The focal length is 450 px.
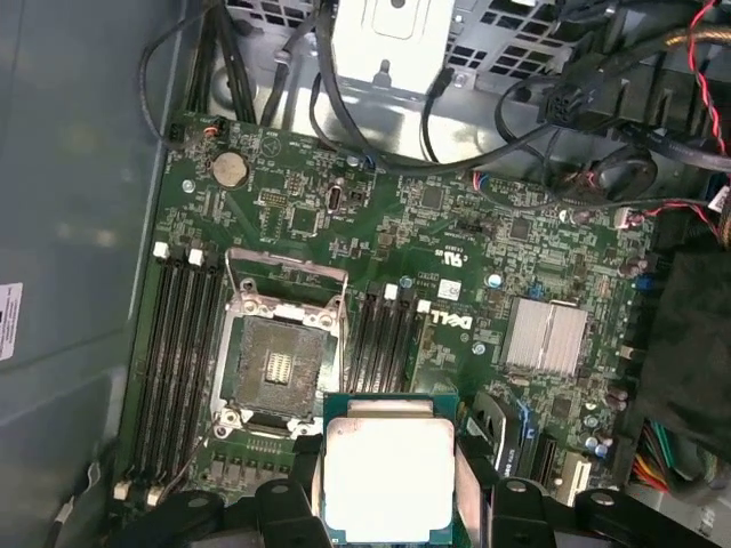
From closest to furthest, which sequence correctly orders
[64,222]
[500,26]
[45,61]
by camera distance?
[45,61] → [64,222] → [500,26]

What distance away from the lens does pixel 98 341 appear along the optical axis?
0.796 feet

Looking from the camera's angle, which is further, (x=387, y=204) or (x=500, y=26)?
(x=387, y=204)

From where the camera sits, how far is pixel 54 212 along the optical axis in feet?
0.61

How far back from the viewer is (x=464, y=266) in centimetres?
28.3

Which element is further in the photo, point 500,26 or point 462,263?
point 462,263

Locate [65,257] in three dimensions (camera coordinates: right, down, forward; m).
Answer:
(-0.134, -0.010, 0.200)

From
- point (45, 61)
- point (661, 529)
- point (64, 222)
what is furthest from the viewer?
point (64, 222)

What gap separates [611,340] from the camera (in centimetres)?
29.0

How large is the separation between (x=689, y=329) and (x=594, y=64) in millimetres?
145

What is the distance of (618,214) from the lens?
282 millimetres

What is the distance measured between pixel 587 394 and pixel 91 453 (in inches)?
12.20

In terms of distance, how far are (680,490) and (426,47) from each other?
0.27m

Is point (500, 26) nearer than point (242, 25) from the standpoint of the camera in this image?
Yes

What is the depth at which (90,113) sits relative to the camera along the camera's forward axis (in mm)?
197

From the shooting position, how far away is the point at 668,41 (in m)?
0.20

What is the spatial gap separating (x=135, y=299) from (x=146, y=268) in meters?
0.02

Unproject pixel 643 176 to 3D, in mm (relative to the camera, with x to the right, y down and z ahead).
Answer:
(171, -63, 275)

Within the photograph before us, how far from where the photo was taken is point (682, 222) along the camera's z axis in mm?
262

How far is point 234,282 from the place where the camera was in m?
0.28

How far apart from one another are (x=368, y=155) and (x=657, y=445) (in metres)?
0.24

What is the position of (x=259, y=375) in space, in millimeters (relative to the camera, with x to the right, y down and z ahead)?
(-66, 59, 281)

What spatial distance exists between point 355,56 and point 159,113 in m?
0.13
